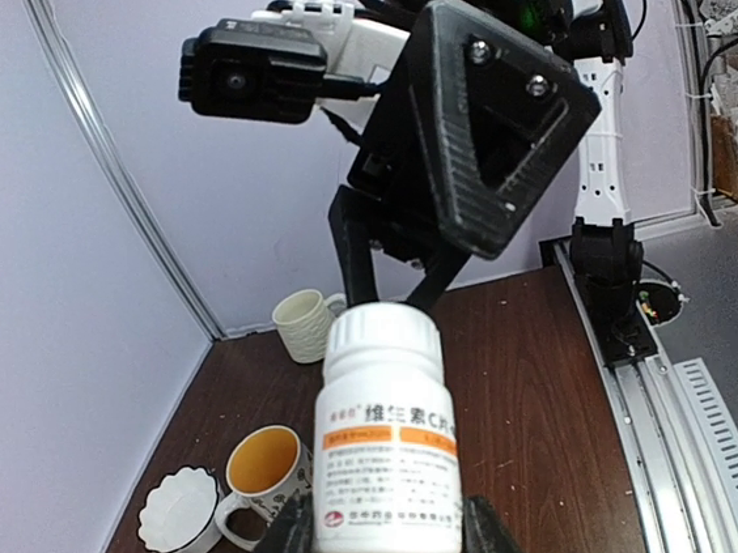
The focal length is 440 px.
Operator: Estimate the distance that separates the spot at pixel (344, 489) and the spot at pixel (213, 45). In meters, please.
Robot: 0.142 m.
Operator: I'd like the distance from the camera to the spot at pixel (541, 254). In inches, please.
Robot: 29.3 in.
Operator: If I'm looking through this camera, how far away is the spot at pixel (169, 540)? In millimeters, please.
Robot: 462 mm.
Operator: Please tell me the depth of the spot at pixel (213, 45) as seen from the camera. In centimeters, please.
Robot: 13.3 cm.
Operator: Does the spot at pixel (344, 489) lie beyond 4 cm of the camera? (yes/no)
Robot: Yes.
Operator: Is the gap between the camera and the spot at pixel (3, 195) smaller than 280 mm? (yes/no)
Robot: No.
